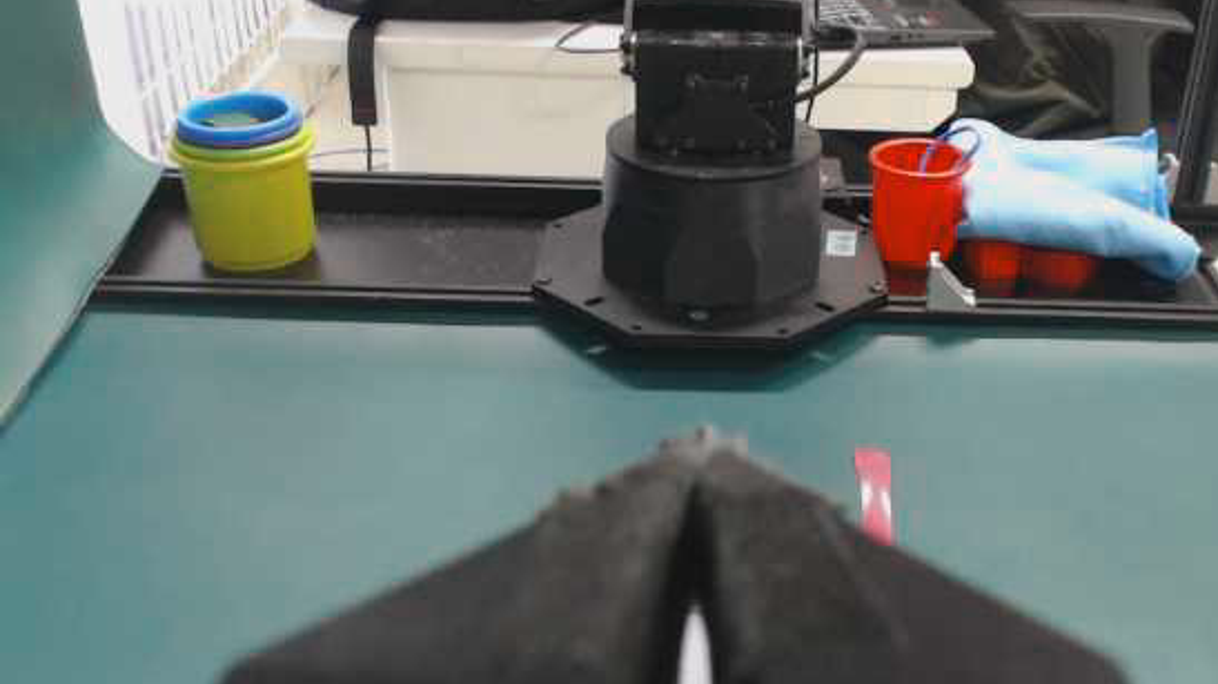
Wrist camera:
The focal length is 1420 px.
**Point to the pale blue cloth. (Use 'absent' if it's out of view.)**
(1072, 192)

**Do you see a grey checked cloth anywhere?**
nope

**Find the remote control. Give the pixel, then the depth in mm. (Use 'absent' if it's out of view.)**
absent

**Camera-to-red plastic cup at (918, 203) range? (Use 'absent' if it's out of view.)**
843 mm

